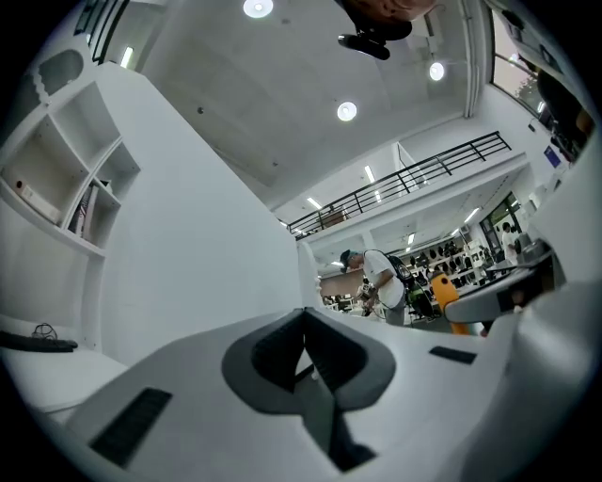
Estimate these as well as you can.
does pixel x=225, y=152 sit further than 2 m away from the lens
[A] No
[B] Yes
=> [B] Yes
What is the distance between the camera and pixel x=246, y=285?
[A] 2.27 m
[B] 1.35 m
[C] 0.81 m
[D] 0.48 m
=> [B] 1.35 m
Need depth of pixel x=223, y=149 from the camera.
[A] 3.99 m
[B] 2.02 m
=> [A] 3.99 m
